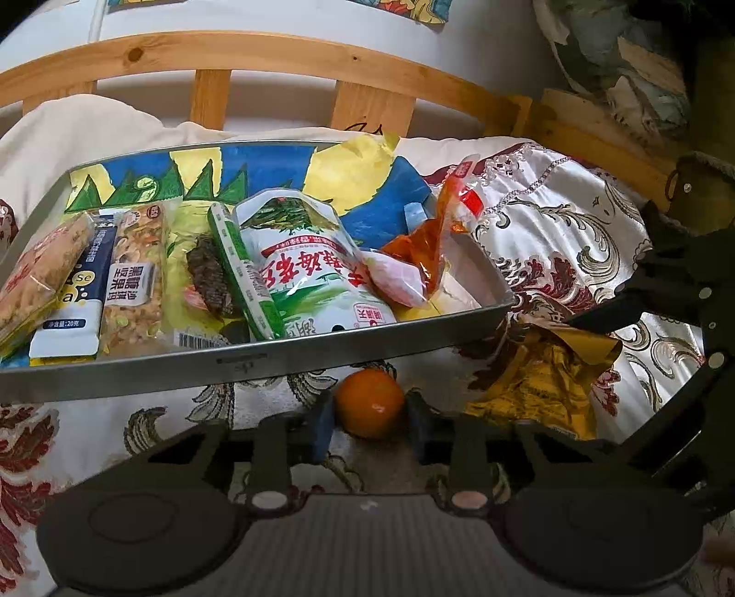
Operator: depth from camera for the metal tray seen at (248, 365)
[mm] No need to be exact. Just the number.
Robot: 158
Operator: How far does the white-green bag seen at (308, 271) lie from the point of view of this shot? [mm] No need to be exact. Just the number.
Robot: 202
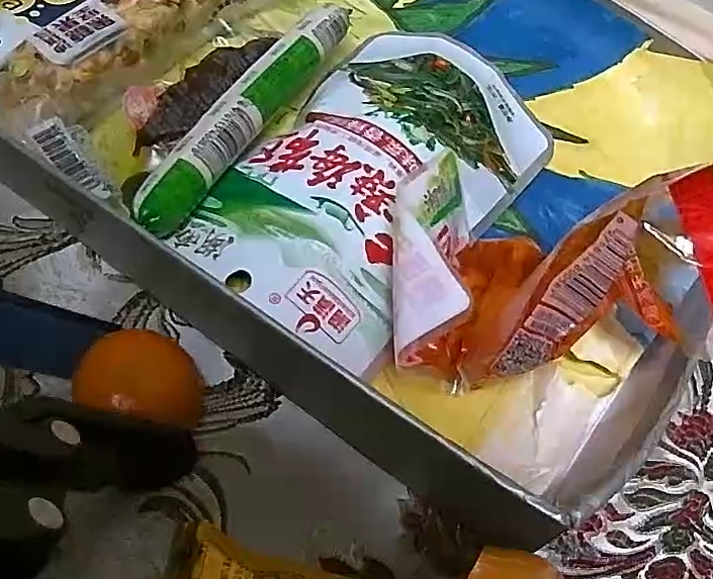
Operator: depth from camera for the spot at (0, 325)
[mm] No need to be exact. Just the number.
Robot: 173
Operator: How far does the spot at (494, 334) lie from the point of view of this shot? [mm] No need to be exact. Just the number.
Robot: 202
